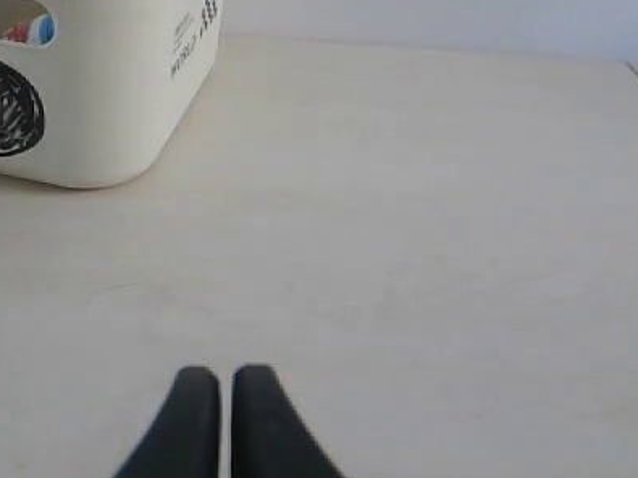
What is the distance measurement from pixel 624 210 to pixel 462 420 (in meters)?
0.222

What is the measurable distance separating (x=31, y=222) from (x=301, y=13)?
0.320 meters

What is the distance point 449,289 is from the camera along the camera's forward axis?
427 mm

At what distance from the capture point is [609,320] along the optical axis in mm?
426

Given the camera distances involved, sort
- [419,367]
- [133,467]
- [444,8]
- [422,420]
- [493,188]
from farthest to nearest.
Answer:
[444,8] > [493,188] > [419,367] > [422,420] > [133,467]

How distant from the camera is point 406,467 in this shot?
33.3cm

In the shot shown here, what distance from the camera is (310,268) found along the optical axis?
425mm

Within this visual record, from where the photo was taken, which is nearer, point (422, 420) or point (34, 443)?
point (34, 443)

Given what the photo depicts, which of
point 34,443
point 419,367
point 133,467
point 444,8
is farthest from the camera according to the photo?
point 444,8

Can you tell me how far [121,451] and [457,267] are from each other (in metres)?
0.212

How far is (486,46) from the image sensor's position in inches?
26.77

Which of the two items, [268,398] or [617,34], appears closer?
[268,398]

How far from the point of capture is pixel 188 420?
9.7 centimetres

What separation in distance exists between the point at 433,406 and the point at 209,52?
1.003 ft

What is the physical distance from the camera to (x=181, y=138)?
1.684ft

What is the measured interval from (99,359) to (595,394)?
22.6 centimetres

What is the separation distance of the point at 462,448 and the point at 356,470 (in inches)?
1.92

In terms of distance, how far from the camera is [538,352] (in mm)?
399

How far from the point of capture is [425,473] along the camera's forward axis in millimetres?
332

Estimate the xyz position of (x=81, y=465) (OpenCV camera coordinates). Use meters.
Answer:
(-0.093, 0.089, 0.308)

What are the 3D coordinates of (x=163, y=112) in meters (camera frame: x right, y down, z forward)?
(-0.092, -0.075, 0.464)

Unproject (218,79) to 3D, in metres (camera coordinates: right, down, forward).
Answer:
(-0.075, -0.119, 0.587)
